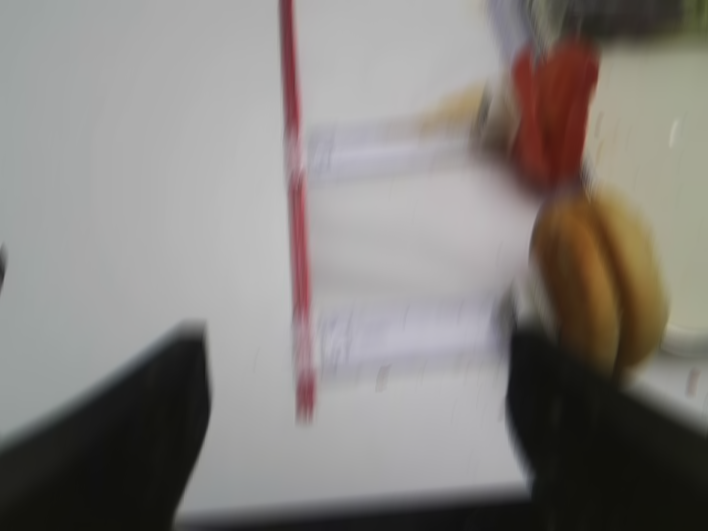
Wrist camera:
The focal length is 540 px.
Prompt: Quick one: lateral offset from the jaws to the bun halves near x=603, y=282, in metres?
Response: right: 0.106 m

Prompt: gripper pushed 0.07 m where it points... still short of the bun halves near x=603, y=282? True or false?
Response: true

